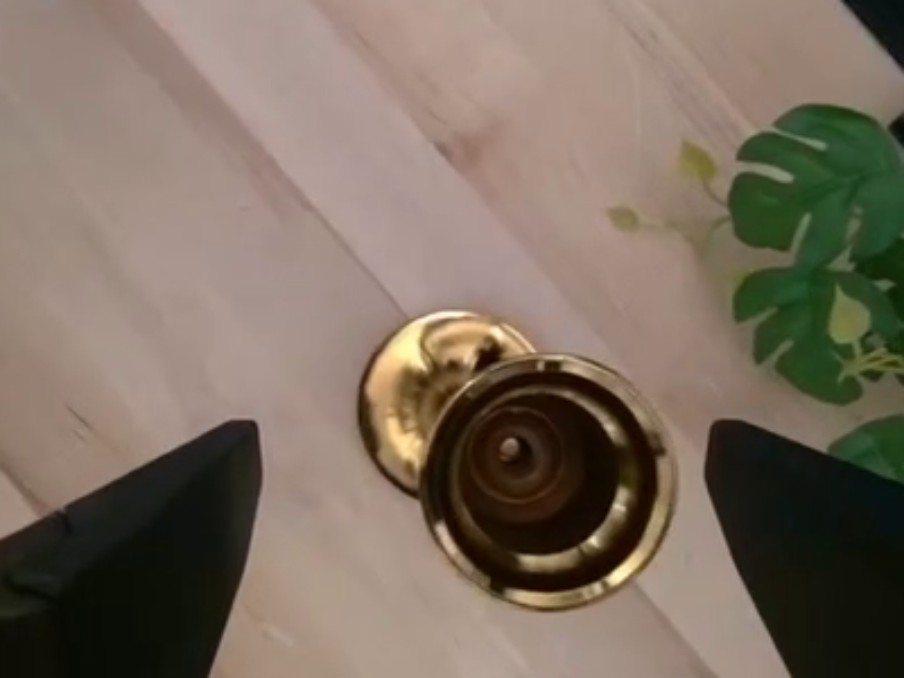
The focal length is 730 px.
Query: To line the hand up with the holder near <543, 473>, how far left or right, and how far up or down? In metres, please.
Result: right: 0.008 meters, down: 0.002 meters
